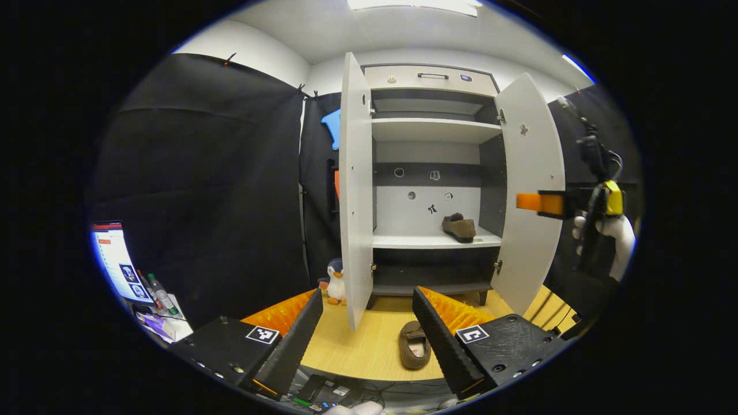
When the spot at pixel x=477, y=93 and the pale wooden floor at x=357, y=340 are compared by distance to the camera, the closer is the pale wooden floor at x=357, y=340.
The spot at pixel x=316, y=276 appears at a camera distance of 105 cm.
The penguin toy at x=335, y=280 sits 61 cm from the camera.
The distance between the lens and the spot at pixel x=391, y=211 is 79 cm.
